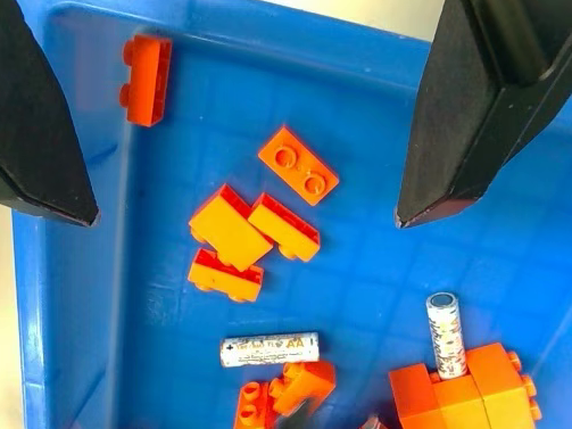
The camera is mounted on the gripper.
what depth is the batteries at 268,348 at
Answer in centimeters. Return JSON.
{"value_cm": 20.1}
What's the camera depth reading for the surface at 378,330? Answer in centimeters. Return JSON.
{"value_cm": 20.6}
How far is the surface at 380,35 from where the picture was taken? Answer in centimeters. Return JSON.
{"value_cm": 10.9}
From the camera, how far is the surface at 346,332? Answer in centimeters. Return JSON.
{"value_cm": 20.8}
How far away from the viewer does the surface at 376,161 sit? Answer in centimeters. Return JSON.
{"value_cm": 17.5}
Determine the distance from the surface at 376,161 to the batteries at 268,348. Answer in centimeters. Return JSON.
{"value_cm": 9.6}
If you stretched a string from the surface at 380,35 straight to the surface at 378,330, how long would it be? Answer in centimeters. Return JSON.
{"value_cm": 13.8}
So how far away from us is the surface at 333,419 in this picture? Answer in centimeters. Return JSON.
{"value_cm": 23.0}
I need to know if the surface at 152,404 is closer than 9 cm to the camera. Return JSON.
{"value": false}
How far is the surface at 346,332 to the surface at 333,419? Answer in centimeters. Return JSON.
{"value_cm": 5.6}
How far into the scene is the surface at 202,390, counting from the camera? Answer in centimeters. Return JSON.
{"value_cm": 22.6}
